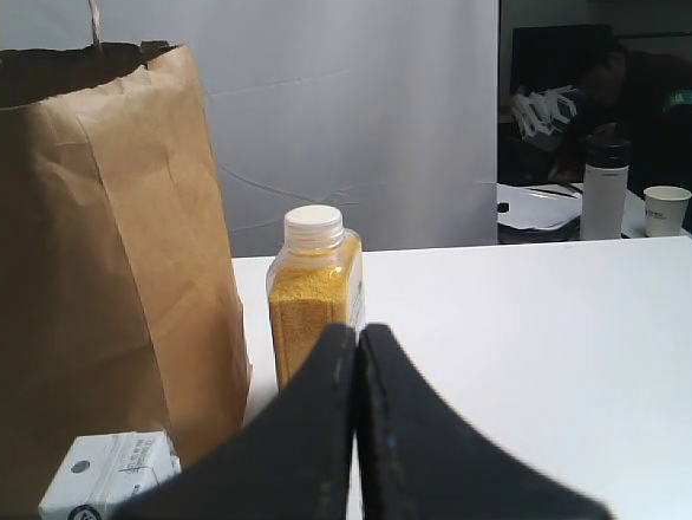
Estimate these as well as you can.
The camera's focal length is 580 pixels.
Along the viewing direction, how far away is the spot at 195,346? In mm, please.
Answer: 360
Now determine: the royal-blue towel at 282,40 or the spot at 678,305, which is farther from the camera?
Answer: Not visible
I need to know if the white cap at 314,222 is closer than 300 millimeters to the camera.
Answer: No
